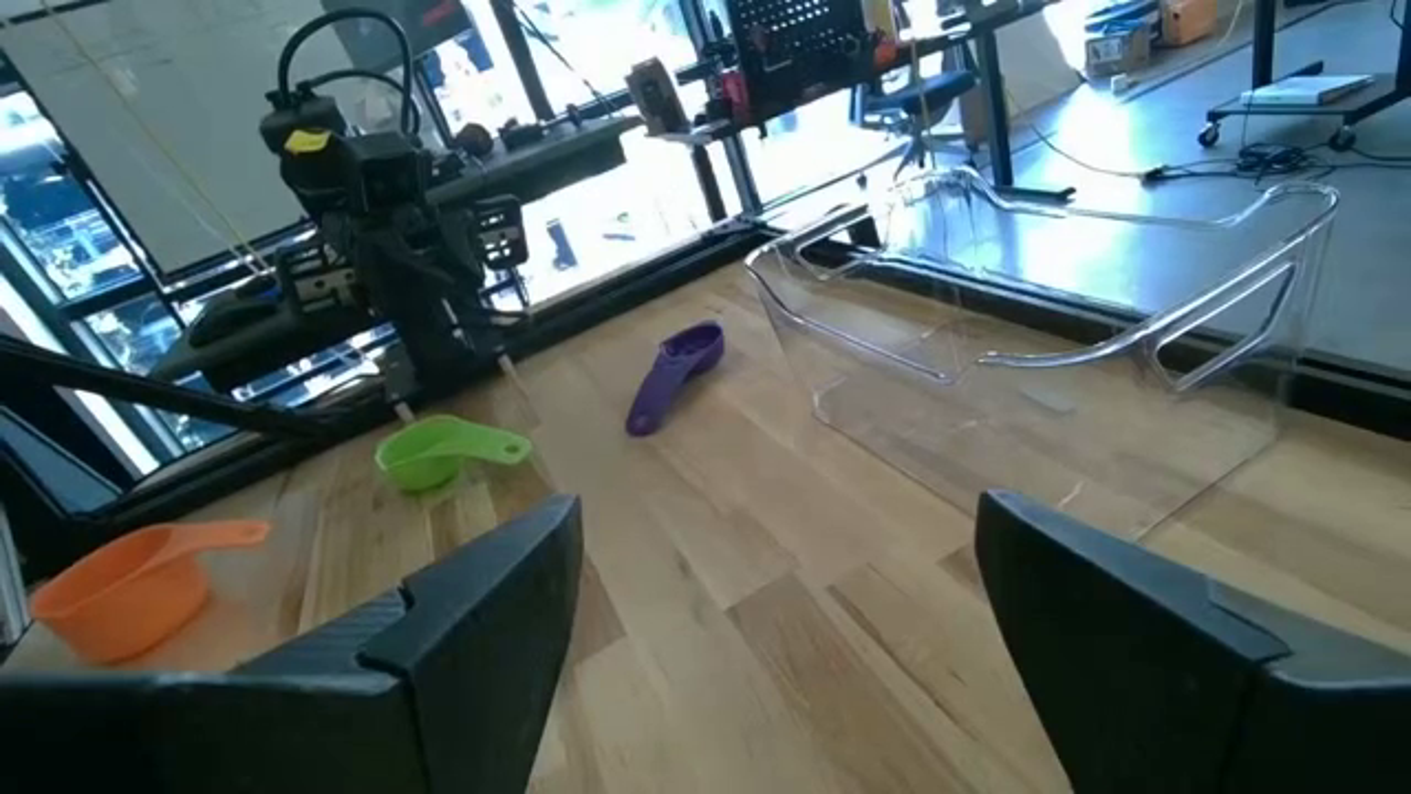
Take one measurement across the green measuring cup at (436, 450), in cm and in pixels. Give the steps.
Real span: about 9.8 cm
Edge pixels: (380, 468), (505, 430)
Span in pixels = sqrt((505 - 380)^2 + (468 - 430)^2) = 131 px
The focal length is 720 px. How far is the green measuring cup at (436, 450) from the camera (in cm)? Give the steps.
Distance from the camera = focal length * real span / span in pixels = 720 * 9.8 / 131 = 53.9 cm
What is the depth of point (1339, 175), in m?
2.442
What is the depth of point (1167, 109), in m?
3.265
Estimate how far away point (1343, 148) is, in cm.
249.8
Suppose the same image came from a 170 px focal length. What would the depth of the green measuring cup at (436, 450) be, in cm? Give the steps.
Distance from the camera = focal length * real span / span in pixels = 170 * 9.8 / 131 = 12.7 cm
